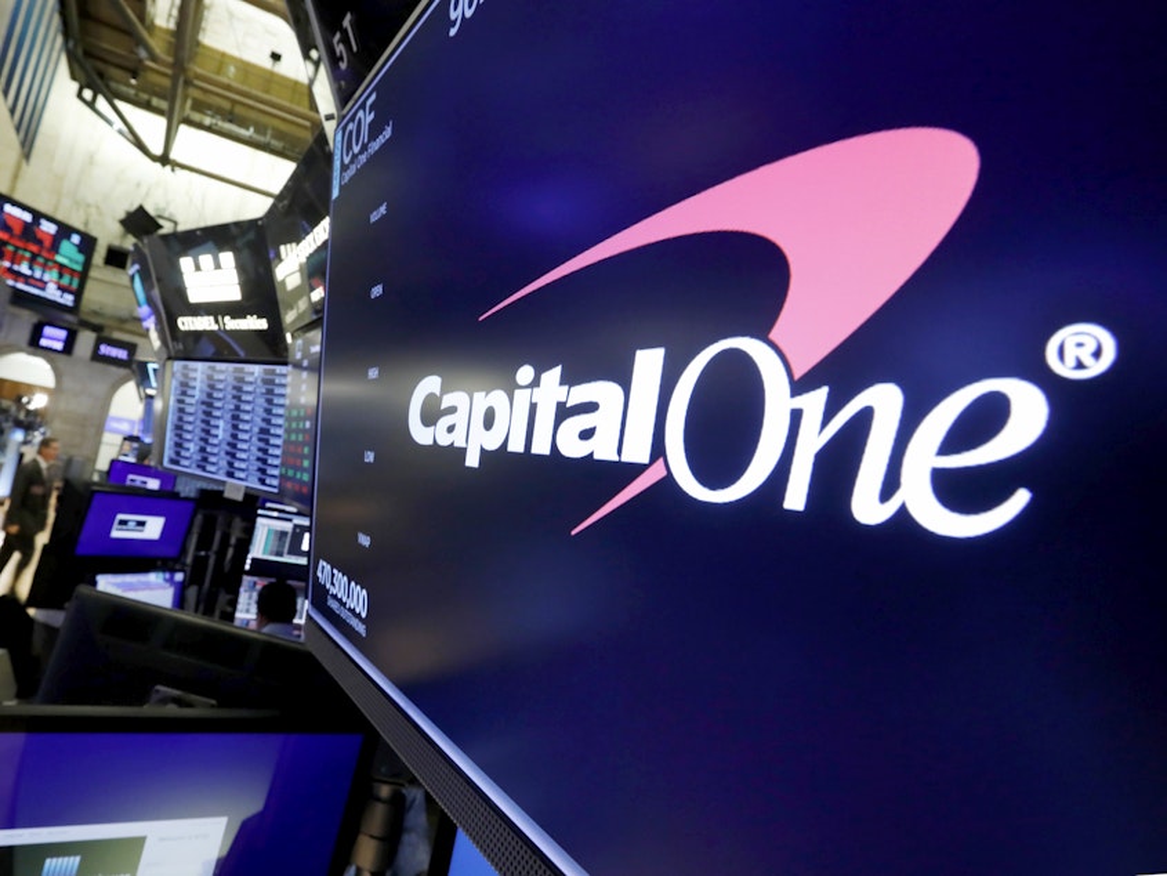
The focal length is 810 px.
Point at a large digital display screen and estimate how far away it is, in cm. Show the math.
Location: (301, 236)
Edges: (290, 333), (316, 134)
Size in the image = √((316 − 290)² + (333 − 134)²) = 201 px
Real size ≈ 54.3 cm
Distance = focal length × real size ÷ size in the image = 810 × 54.3 ÷ 201 = 218.8 cm
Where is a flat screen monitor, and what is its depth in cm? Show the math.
Location: (177, 661)
Edges: (55, 644), (351, 702)
Size in the image = √((351 − 55)² + (702 − 644)²) = 302 px
Real size ≈ 53.8 cm
Distance = focal length × real size ÷ size in the image = 810 × 53.8 ÷ 302 = 144.3 cm
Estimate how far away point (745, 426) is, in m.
0.603
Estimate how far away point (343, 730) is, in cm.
125.3
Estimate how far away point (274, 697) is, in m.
1.436
